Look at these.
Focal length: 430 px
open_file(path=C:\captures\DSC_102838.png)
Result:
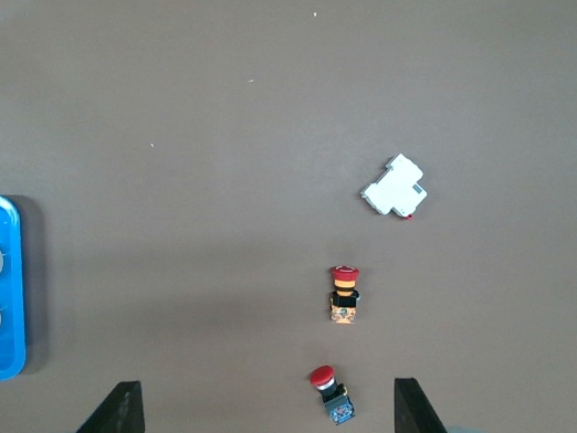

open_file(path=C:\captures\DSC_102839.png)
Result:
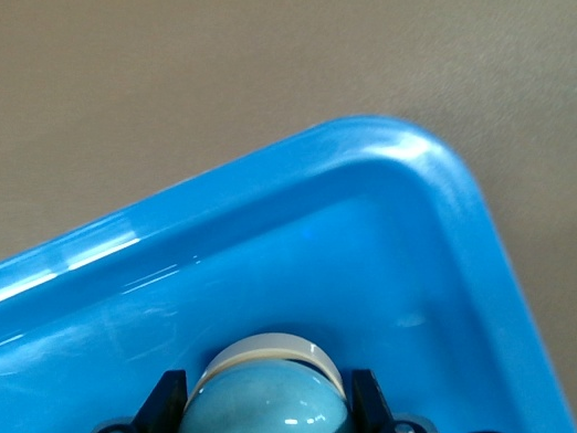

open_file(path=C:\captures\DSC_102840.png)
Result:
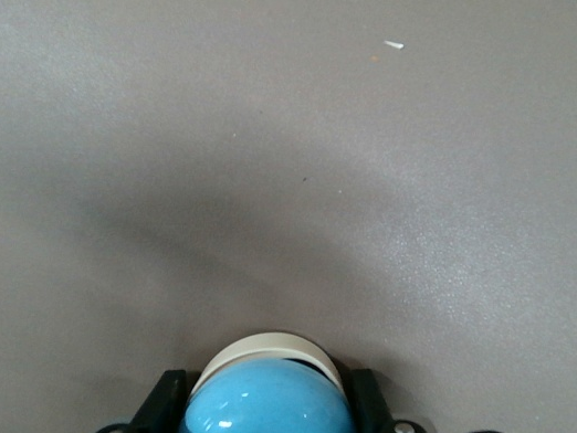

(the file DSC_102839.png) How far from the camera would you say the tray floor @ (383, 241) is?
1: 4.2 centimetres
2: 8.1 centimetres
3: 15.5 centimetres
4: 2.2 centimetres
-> 3
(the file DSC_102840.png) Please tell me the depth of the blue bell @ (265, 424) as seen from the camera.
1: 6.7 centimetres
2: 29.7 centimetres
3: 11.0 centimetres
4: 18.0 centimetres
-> 3
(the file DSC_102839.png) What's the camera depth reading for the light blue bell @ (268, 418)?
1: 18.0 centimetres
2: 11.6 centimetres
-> 2
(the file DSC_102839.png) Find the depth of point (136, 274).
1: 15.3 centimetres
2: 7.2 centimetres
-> 1
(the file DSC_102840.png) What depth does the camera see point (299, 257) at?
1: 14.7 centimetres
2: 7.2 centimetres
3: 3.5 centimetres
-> 1
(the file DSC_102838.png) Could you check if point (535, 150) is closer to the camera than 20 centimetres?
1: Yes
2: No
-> 2
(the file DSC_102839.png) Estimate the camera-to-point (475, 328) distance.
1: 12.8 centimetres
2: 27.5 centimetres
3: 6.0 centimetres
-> 1
